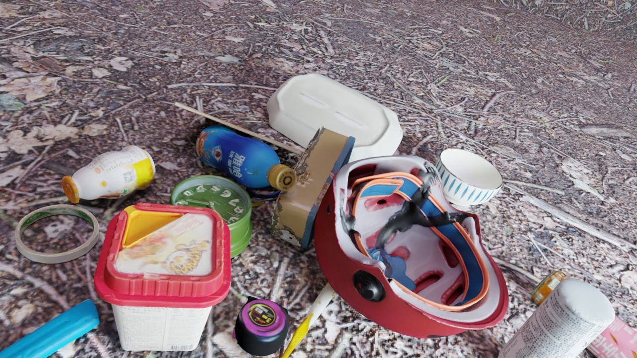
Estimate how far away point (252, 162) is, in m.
0.60
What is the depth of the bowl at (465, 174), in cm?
80.8
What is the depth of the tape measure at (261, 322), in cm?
49.0
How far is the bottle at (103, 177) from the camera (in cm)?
59.5
